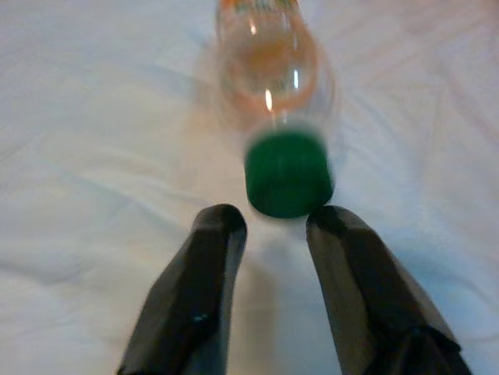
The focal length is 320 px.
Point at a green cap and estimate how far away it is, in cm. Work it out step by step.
Location: (288, 179)
Opposite edges: (278, 132), (295, 217)
Size in pixels = sqrt((295 - 278)**2 + (217 - 132)**2) = 87 px
Actual size ~ 2.7 cm
Distance from the camera = focal length * actual size / size in pixels = 320 * 2.7 / 87 = 9.9 cm
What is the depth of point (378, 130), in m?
0.18
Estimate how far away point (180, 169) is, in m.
0.19
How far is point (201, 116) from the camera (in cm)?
20.5
